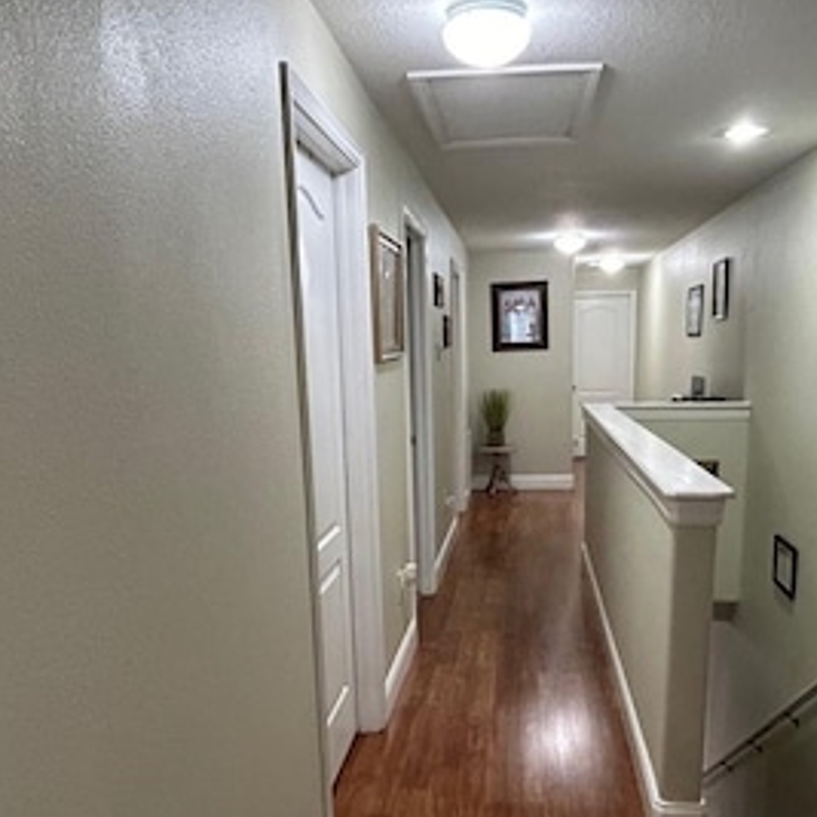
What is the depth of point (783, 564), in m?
4.305
